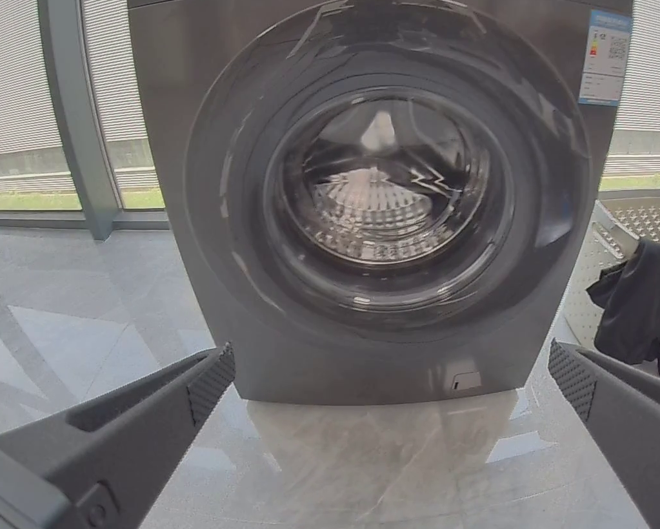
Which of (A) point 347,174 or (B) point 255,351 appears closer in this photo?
(A) point 347,174

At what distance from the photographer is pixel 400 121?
339 millimetres

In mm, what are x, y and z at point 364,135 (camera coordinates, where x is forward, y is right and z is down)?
(357, 37, -143)

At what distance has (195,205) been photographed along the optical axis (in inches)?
15.56

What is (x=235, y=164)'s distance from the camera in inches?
14.67

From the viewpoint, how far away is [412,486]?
0.552m

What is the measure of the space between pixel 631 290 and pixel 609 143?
316 mm

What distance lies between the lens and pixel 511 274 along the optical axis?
445mm

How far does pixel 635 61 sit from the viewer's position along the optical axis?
814mm

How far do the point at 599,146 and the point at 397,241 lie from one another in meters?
0.298

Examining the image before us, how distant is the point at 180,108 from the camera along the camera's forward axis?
34.3 cm

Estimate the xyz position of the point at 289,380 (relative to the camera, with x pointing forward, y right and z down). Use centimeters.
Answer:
(63.8, -7.8, 21.8)

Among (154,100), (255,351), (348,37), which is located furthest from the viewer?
(255,351)

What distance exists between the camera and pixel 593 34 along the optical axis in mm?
234

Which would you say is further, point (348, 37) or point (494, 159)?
point (494, 159)

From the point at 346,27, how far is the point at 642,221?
34.68 inches

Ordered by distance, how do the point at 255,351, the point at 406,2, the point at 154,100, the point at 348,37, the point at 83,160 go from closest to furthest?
the point at 406,2 < the point at 348,37 < the point at 154,100 < the point at 255,351 < the point at 83,160

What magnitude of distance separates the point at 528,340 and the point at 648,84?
131.8 centimetres

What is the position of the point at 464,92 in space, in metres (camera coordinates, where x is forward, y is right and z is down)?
(0.302, 0.140, -0.177)

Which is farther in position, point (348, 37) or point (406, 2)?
point (348, 37)

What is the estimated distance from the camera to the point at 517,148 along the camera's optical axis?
1.094 feet

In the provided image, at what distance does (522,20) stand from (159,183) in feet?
1.531

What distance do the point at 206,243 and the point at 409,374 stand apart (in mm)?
407
